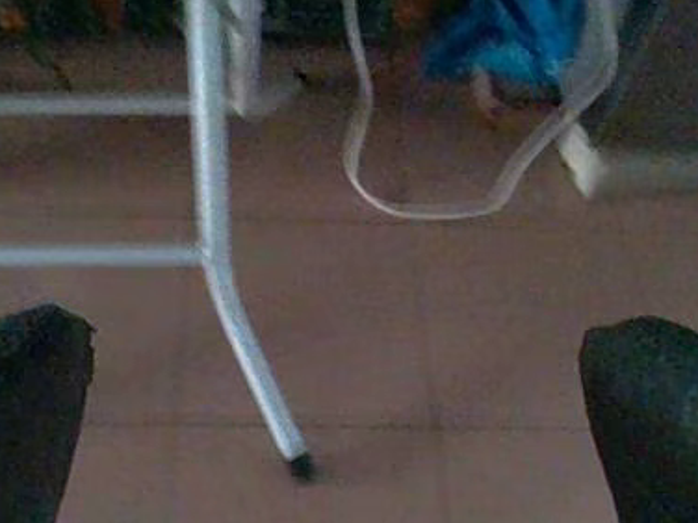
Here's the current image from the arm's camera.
Prompt: What's the depth of point column 671, row 21 in this frame (centimetres)? A rough figure will do.
Response: Estimated at 91 cm.

Prompt: Assess if point column 273, row 446 is at a larger distance from the camera than point column 593, row 60.
Response: No

Prompt: Looking at this photo, what's the depth of point column 433, row 375 (centimetres)? A rough figure will do.
Response: 90 cm.

Prompt: Estimate how far point column 60, row 331 lies from point column 273, row 446 in the physical scene. (Unit: centimetres) A rough figure will do.
Response: 77 cm

Prompt: How far away from the viewer does point column 468, row 54 sit (centimetres)? A rough figure will do.
Response: Roughly 115 cm from the viewpoint.

